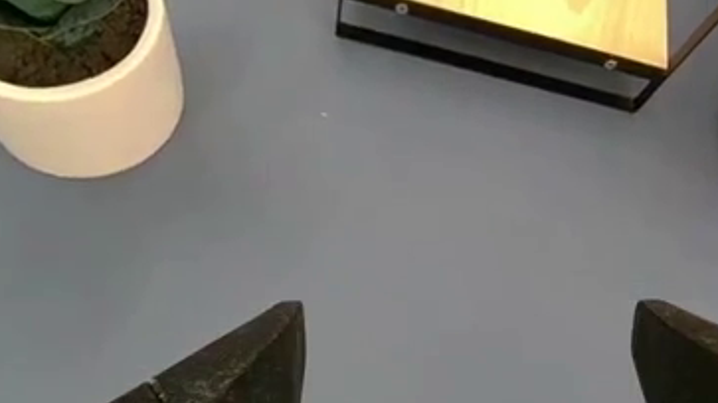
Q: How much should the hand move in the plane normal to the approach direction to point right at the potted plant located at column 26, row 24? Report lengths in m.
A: left: 0.162 m / up: 0.042 m
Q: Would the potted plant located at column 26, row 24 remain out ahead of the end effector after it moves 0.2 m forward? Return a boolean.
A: false
